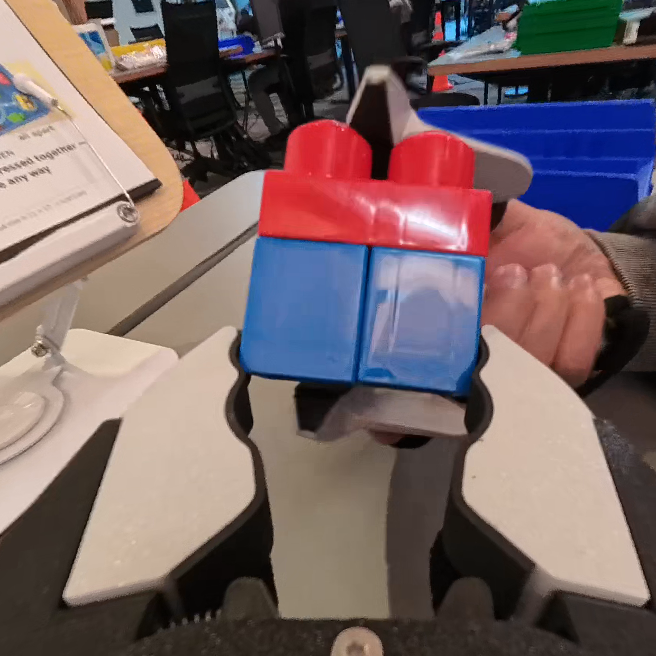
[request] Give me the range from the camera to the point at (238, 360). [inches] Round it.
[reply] 4 in from the camera.
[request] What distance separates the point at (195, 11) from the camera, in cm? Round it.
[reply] The depth is 258 cm.
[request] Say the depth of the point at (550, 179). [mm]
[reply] It's 296 mm away.
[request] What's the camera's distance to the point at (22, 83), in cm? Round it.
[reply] The depth is 27 cm.
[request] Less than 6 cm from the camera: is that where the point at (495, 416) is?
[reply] no
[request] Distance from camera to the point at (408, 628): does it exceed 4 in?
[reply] no
